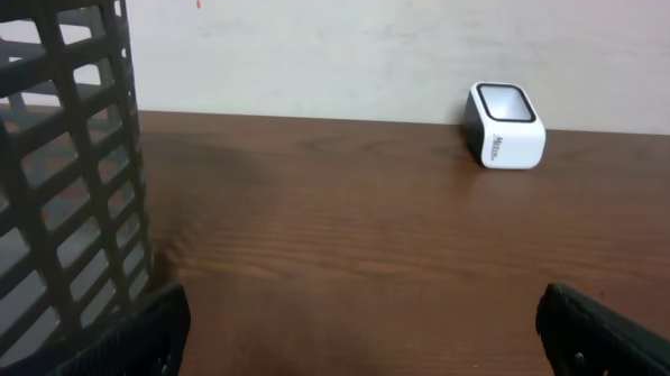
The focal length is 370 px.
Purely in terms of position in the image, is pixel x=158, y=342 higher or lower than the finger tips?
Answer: In the image, pixel x=158, y=342 appears lower than the finger tips.
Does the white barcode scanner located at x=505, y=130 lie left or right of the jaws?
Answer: Right, as far as I can tell.
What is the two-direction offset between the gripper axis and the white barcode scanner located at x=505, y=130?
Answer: Shift 7.3 in to the right and 3.3 in down.
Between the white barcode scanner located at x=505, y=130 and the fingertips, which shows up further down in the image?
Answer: The fingertips are further down in the image.
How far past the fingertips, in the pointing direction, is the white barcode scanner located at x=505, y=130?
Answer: About 14.9 in along the axis.
